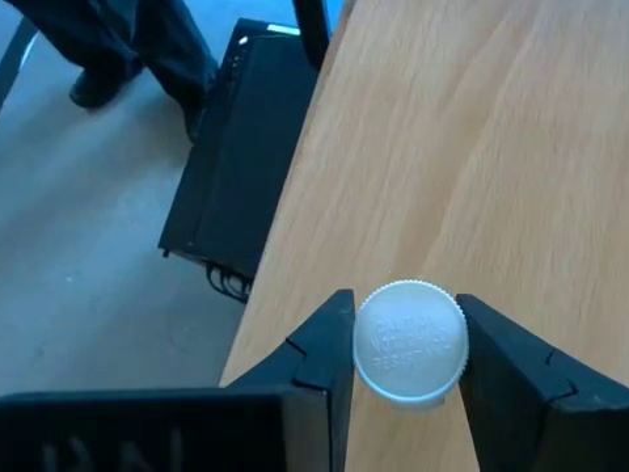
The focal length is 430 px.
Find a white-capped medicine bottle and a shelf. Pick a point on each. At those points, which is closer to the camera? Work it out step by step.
White-capped medicine bottle: at (409, 338), depth: about 9.3 cm
Shelf: at (579, 157), depth: about 17.5 cm
Compare the depths: 9.3 < 17.5
Answer: white-capped medicine bottle
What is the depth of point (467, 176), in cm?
17.4
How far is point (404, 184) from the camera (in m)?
0.173
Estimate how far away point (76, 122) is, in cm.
120.3
